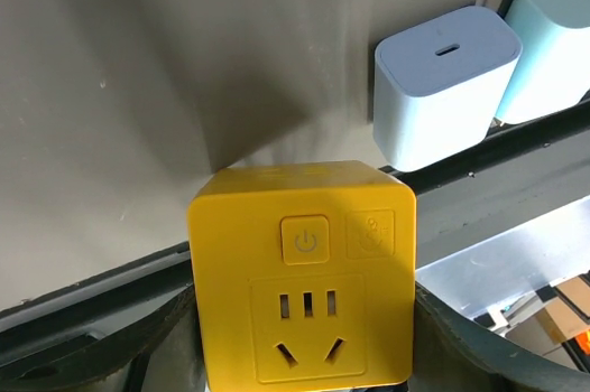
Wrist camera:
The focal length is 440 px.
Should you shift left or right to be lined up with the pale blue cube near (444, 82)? Right
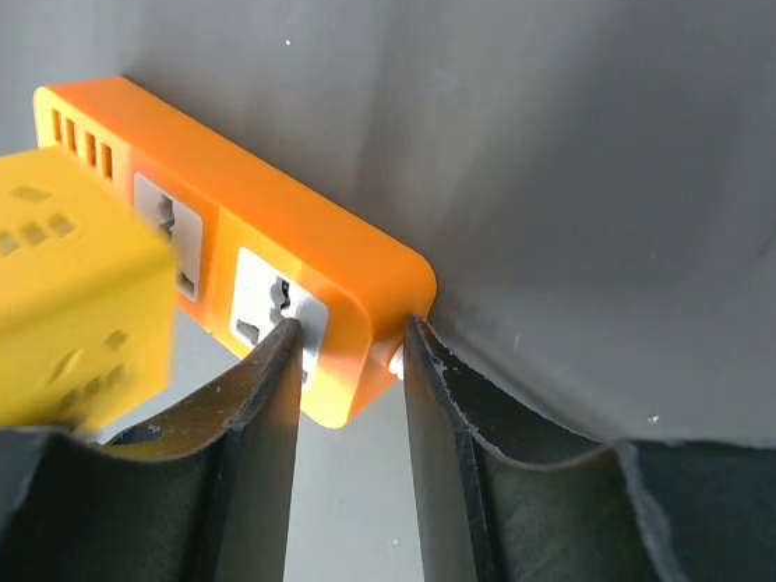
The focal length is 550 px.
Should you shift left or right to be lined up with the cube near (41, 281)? Left
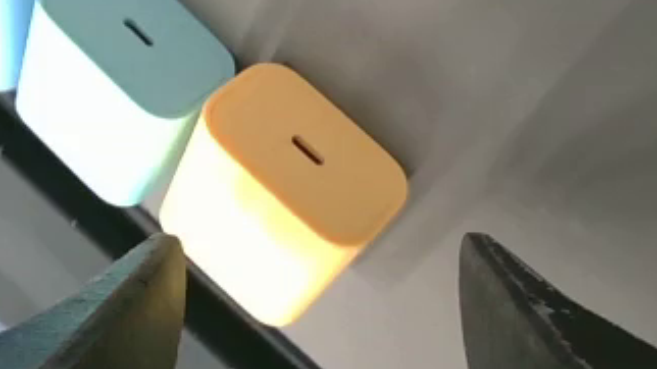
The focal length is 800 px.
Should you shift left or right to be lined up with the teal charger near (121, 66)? Left
